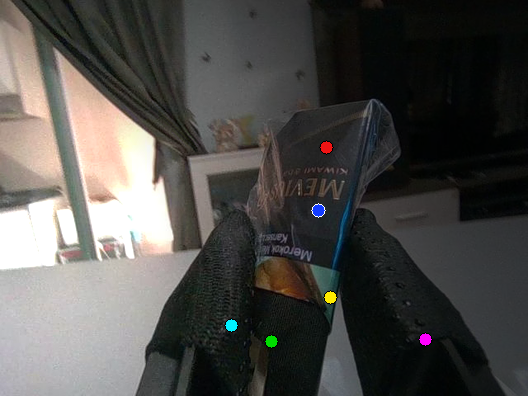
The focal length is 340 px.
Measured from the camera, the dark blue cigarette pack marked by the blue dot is 9 centimetres away.
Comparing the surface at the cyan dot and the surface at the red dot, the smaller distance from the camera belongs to the surface at the cyan dot.
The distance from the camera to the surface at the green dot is 8 centimetres.
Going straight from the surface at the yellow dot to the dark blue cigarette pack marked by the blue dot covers 2 centimetres.
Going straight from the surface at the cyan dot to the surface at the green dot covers 2 centimetres.
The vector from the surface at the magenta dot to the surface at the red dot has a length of 5 centimetres.
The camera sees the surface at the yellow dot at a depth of 8 centimetres.
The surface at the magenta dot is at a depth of 6 centimetres.
